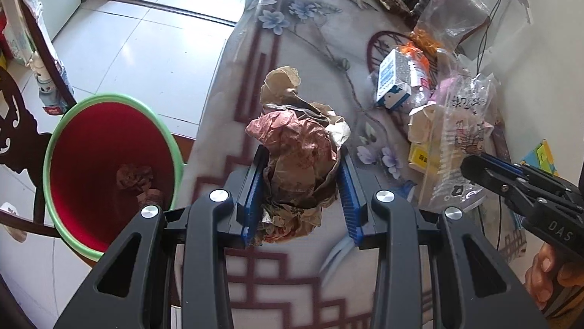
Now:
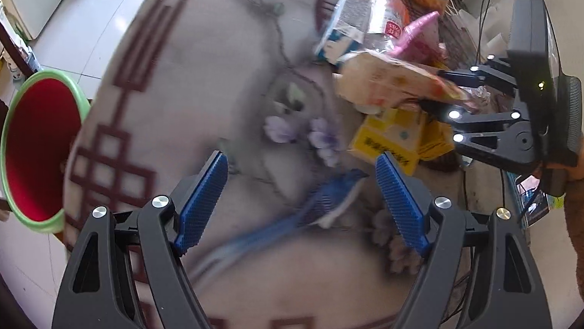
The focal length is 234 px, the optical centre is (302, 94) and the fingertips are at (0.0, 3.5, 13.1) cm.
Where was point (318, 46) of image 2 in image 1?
[377, 94]
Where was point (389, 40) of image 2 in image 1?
[423, 90]
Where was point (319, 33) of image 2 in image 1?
[375, 84]
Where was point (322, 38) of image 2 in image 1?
[379, 88]
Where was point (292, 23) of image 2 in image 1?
[356, 76]
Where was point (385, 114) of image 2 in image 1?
[424, 142]
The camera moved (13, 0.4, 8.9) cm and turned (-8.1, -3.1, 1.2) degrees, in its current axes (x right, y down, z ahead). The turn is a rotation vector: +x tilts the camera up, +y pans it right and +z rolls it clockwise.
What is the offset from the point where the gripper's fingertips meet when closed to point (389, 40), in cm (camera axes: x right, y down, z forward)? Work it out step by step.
In image 1: (423, 90)
Lens distortion: too large to triangulate
Estimated depth ≈ 26.9 cm
Right of the camera ≈ 10.7 cm
Down from the camera ≈ -6.7 cm
Offset = (right, down, depth) − fingertips = (10.7, -6.7, 26.9) − (0.0, 3.5, 13.1) = (10.7, -10.2, 13.8) cm
Would the fingertips close on that exact spot? no
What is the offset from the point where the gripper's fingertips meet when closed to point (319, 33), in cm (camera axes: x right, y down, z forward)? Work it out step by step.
In image 1: (375, 84)
Lens distortion: small
Without the rotation = (375, 84) rotated by (8.1, 3.1, -1.2) degrees = (390, 48)
Shift in x = 390 − 319 = 71 px
Pixels from centre = 390 − 302 = 88 px
Depth = (focal length × move right − pixels from centre × move ahead) ÷ shift = (234 × 13 − 88 × 8.9) ÷ 71 = (3042 − 783.2) ÷ 71 = 2258.8 ÷ 71 = 31.8 cm
Right of the camera ≈ 2.4 cm
Down from the camera ≈ -8.5 cm
Offset = (right, down, depth) − fingertips = (2.4, -8.5, 31.8) − (0.0, 3.5, 13.1) = (2.4, -12.0, 18.7) cm
Would the fingertips close on that exact spot? no
